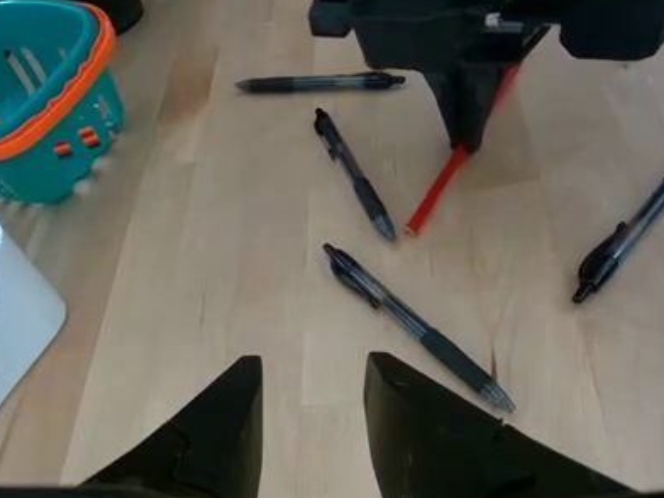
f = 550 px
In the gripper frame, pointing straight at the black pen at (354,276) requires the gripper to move down.
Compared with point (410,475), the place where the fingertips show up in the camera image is higher.
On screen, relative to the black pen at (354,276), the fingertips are lower.
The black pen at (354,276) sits 21.7 cm from the gripper's fingertips.
